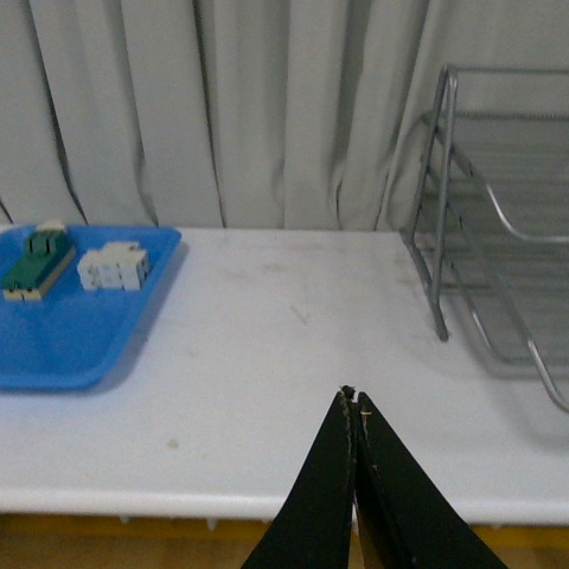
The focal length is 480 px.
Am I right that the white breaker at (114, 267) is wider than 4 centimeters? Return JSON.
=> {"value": true}
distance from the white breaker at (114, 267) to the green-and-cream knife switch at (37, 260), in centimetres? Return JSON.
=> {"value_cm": 11.2}
